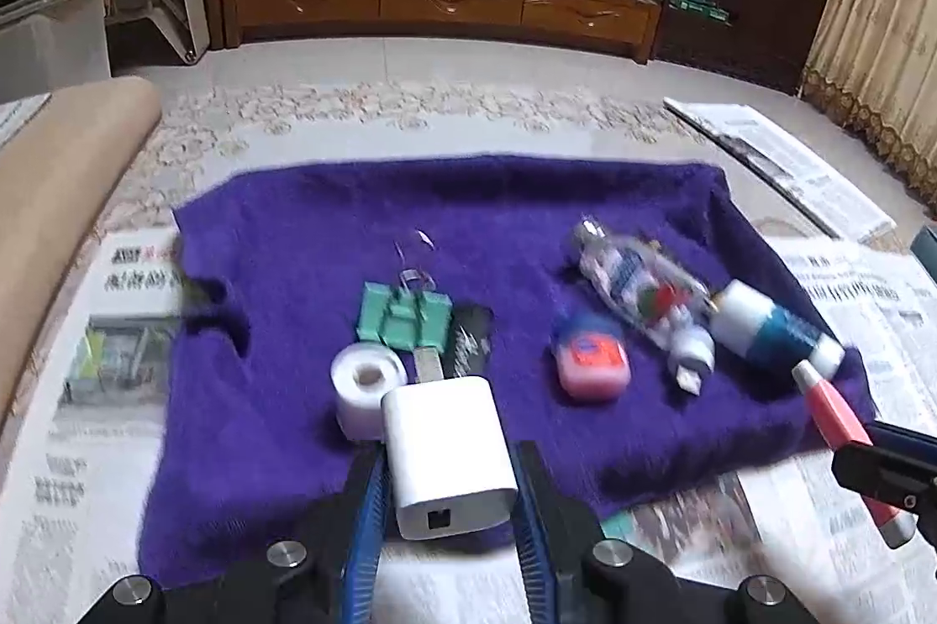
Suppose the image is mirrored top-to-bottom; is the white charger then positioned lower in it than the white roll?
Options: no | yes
no
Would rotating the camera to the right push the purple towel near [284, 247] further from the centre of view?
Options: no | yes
yes
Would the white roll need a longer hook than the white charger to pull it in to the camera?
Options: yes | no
yes
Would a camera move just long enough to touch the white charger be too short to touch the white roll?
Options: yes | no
yes
